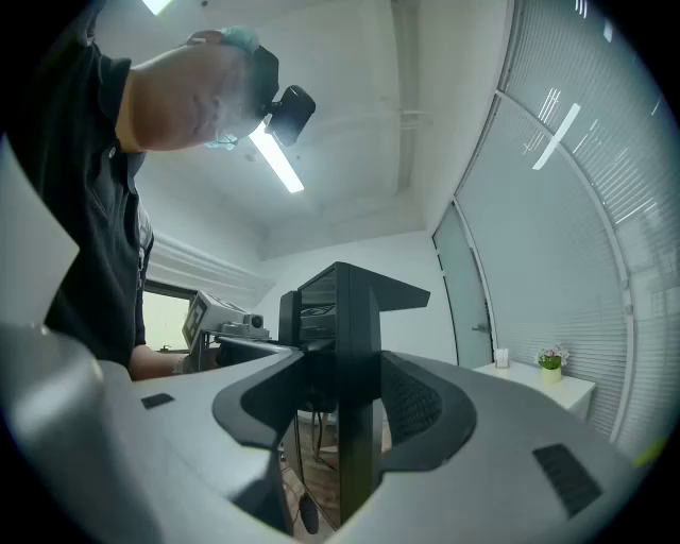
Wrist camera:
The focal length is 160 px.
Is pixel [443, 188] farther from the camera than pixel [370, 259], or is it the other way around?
Pixel [370, 259].
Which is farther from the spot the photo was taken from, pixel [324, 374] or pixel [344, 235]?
Pixel [344, 235].
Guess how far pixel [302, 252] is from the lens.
About 2.87 m.
